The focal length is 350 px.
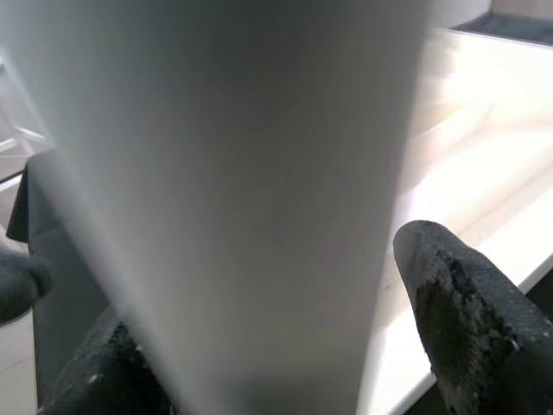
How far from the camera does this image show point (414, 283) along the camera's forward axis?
0.267 feet

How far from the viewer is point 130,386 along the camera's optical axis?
0.061 metres

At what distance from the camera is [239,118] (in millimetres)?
45

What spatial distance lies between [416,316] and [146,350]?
57mm

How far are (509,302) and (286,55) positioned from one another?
56mm

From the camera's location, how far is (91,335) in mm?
65

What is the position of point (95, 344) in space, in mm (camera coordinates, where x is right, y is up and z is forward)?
(-33, -25, 62)

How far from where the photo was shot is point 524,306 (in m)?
0.060

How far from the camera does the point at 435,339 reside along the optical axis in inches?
2.75

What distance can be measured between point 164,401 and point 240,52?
5.9cm

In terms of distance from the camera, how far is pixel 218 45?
0.040m

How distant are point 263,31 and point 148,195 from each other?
2.6cm

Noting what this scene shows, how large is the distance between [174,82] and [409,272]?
69 millimetres

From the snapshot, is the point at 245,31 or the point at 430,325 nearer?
the point at 245,31

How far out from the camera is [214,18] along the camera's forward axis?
0.038 m

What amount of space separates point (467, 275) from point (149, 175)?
5.9 cm

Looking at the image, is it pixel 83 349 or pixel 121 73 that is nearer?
pixel 121 73

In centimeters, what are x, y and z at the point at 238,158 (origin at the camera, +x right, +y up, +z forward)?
(-0.5, 0.6, 4.6)

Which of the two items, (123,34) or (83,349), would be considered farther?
(83,349)

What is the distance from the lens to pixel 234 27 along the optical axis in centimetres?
3.9

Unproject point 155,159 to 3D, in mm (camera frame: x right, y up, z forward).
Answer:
(-16, 6, 45)
